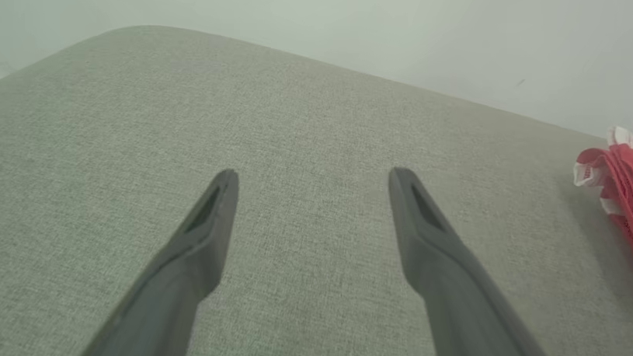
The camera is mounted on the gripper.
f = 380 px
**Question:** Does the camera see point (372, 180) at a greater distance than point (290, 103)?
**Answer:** nope

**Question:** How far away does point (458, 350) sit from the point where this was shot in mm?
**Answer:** 66mm

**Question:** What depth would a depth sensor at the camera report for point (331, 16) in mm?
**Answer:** 607mm

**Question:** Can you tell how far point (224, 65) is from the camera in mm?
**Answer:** 398mm

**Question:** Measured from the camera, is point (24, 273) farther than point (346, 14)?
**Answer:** nope

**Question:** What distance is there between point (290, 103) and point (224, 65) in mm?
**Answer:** 105mm

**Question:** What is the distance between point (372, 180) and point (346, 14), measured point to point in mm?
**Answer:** 421mm

